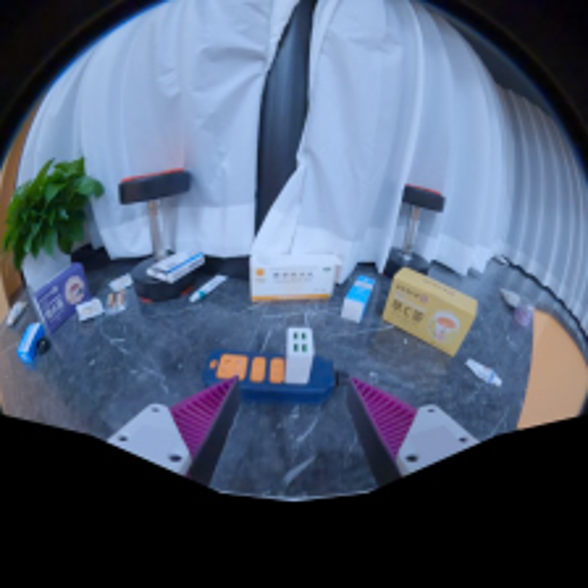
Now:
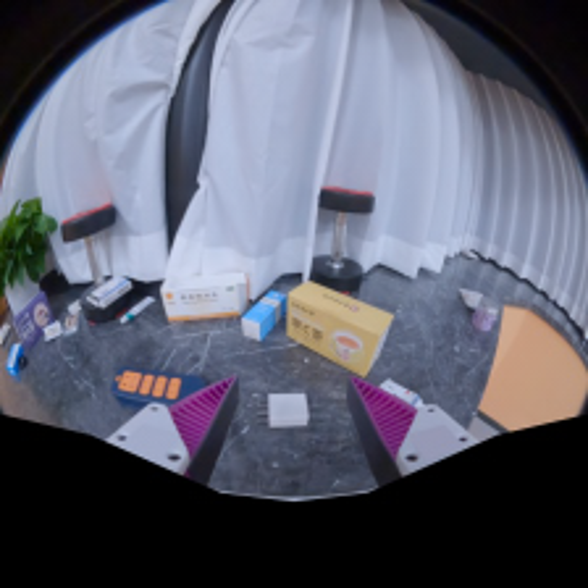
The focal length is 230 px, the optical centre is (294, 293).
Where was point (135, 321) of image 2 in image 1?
[207, 300]
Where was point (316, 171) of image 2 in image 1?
[401, 168]
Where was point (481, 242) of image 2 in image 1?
[511, 249]
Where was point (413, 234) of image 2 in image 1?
[467, 236]
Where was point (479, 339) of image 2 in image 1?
[521, 332]
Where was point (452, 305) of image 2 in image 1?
[498, 302]
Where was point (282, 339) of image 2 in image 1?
[378, 322]
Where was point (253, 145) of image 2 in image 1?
[360, 133]
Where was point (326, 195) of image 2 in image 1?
[409, 191]
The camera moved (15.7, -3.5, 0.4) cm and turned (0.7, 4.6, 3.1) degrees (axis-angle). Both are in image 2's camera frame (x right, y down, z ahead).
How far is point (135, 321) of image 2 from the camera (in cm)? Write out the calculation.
Same point in image 1: (207, 300)
Lens distortion: too large to triangulate
Depth: about 43.7 cm
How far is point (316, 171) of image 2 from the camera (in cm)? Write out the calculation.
Same point in image 1: (401, 168)
Lens distortion: too large to triangulate
Depth: about 47.2 cm
